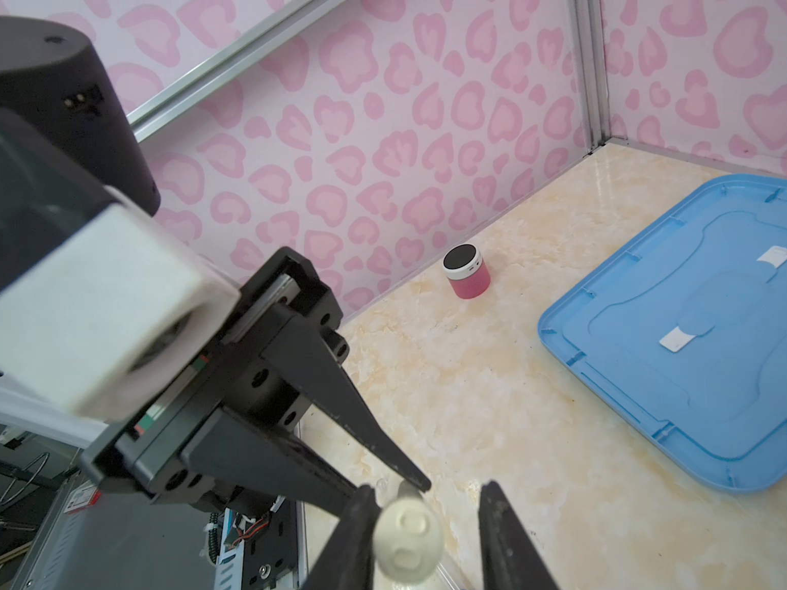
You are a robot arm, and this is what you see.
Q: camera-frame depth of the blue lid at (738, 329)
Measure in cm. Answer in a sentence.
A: Looking through the camera, the blue lid at (738, 329) is about 33.3 centimeters away.
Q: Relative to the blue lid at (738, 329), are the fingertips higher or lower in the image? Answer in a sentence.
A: The fingertips are lower in the image.
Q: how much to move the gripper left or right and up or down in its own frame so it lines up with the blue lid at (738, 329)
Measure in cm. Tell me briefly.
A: Move 30.9 centimeters right and 8.2 centimeters down.
